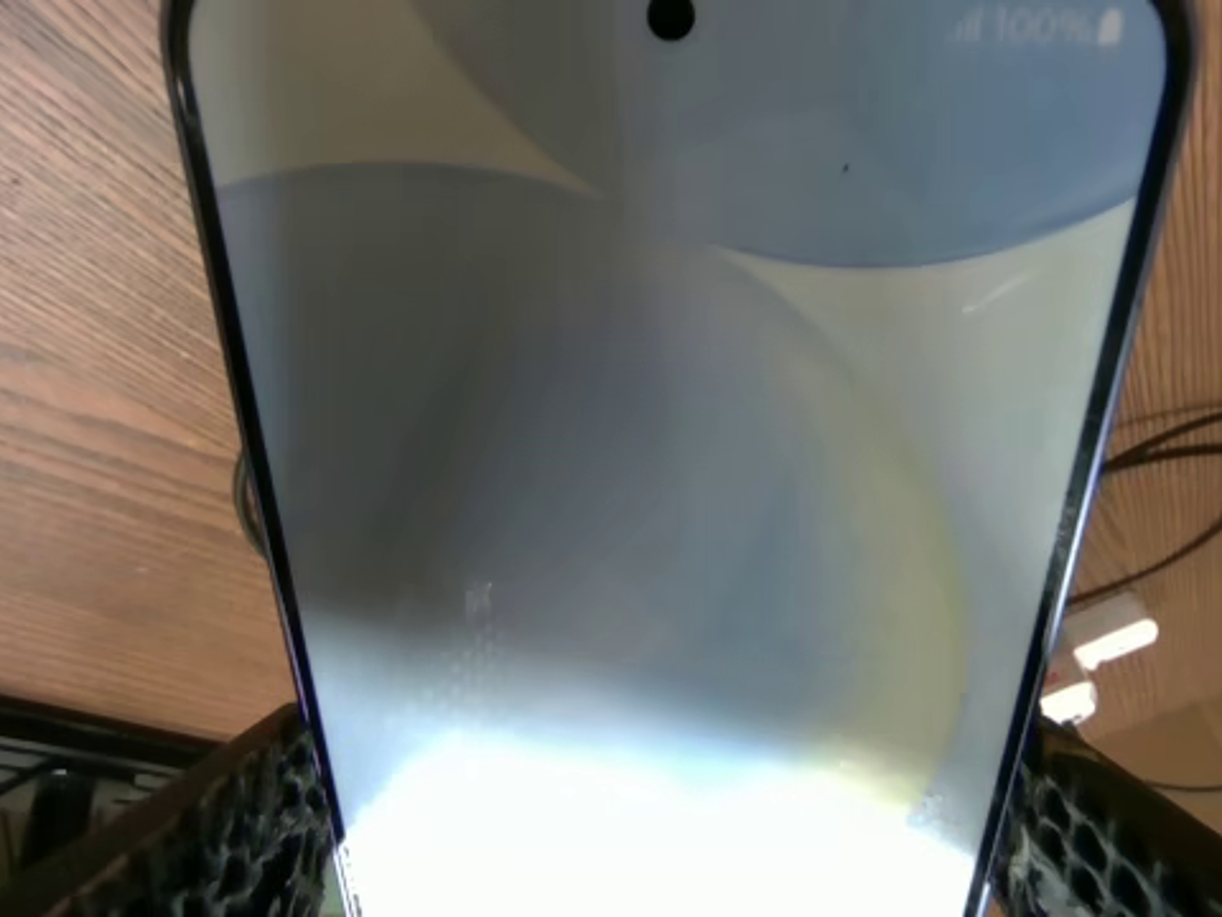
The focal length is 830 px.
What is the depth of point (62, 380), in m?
0.25
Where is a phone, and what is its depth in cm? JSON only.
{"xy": [681, 266], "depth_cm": 6.6}
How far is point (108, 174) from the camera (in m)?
0.21
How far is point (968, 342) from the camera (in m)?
0.07
